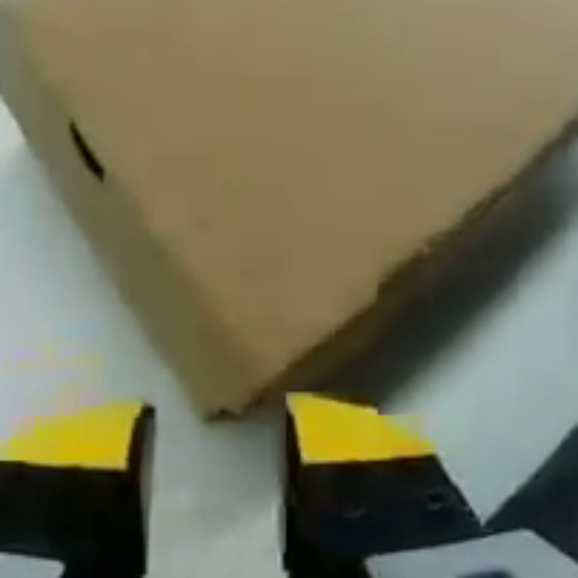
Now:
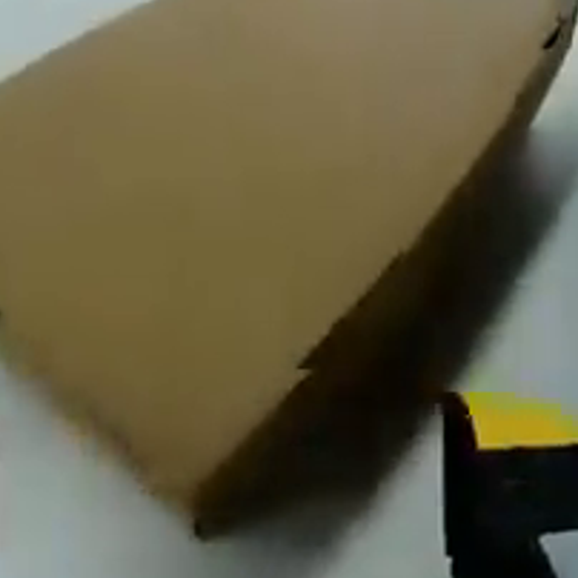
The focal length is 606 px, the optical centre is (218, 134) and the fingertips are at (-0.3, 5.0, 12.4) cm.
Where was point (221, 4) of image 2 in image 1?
out of view
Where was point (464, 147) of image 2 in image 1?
[535, 131]
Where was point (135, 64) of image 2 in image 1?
out of view
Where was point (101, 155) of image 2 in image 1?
[220, 59]
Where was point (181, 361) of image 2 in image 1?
[263, 277]
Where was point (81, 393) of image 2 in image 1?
[185, 276]
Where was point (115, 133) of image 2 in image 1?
[235, 40]
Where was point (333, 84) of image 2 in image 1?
[432, 49]
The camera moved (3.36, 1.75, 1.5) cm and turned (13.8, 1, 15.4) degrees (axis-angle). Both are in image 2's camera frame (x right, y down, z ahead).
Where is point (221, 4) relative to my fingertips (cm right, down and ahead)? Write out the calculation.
Same point in image 1: out of view, so can't triangulate
Depth ≈ 25.8 cm
Right of the camera = (x − centre x) × depth / focal length = (221 − 218) × 25.8 / 606 = 0.1 cm
Down from the camera = (y − centre y) × depth / focal length = (4 − 134) × 25.8 / 606 = -5.5 cm
Offset = (right, down, depth) − fingertips = (0.1, -5.5, 25.8) − (-0.3, 5.0, 12.4) = (0.4, -10.5, 13.4) cm
Between the fingers? no
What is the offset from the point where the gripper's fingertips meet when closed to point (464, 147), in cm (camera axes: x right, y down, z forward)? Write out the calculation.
Same point in image 1: (535, 131)
Lens distortion: too large to triangulate
Depth ≈ 19.3 cm
Right of the camera ≈ 8.4 cm
Down from the camera ≈ 0.4 cm
Offset = (right, down, depth) − fingertips = (8.4, 0.4, 19.3) − (-0.3, 5.0, 12.4) = (8.7, -4.6, 6.9) cm
Between the fingers? no
